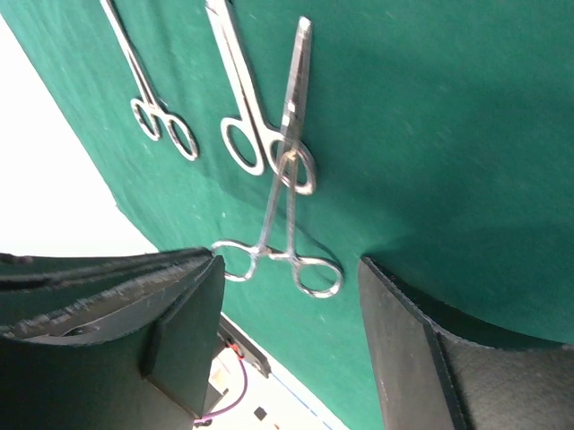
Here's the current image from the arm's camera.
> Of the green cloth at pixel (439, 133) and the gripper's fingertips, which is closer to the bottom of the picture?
the gripper's fingertips
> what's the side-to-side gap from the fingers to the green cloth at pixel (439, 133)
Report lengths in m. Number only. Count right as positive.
+0.037
